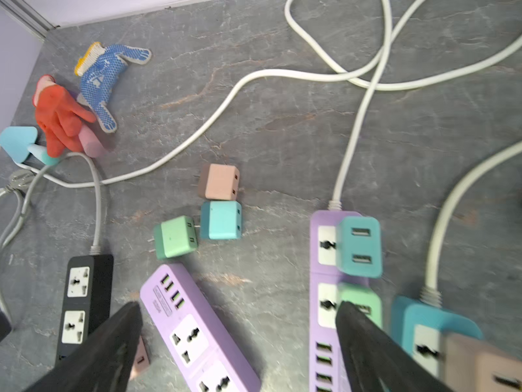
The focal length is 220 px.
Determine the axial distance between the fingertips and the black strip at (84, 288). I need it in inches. 6
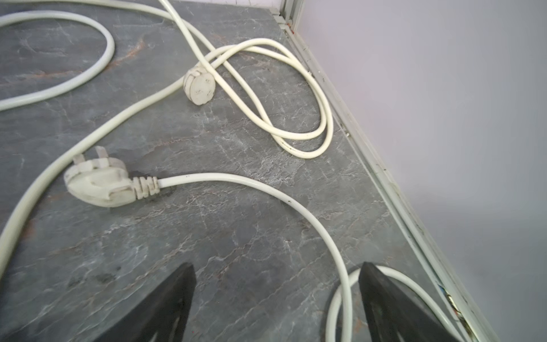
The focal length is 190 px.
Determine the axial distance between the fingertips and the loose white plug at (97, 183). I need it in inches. 2
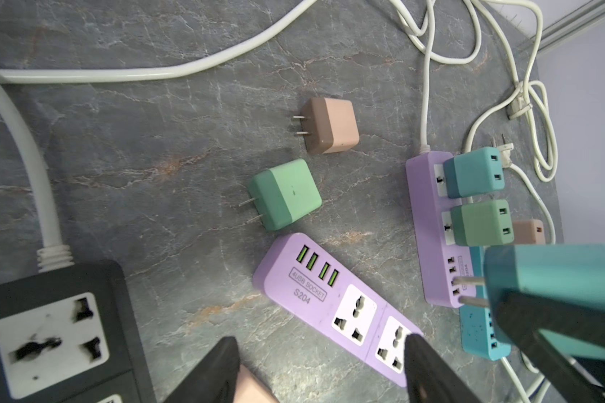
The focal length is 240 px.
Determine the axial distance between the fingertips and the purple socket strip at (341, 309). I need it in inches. 3
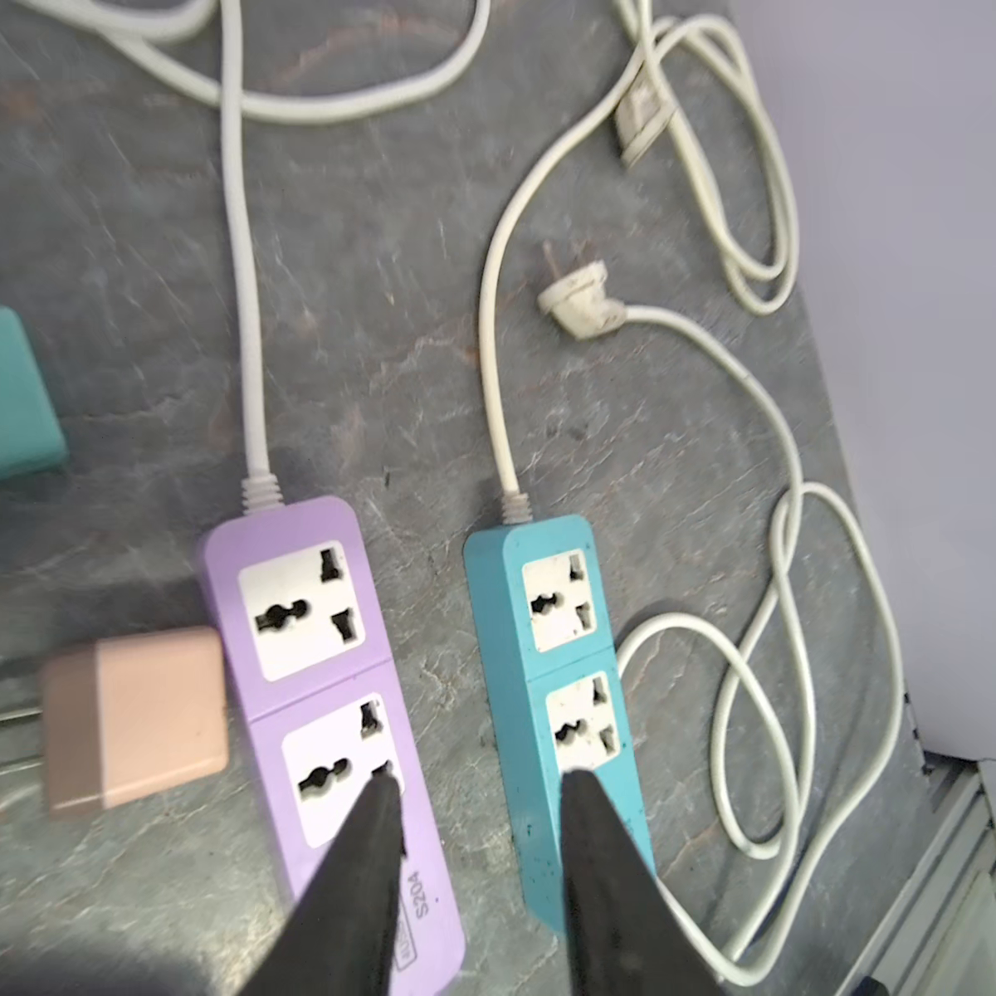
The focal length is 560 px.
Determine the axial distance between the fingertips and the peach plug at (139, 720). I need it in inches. 2
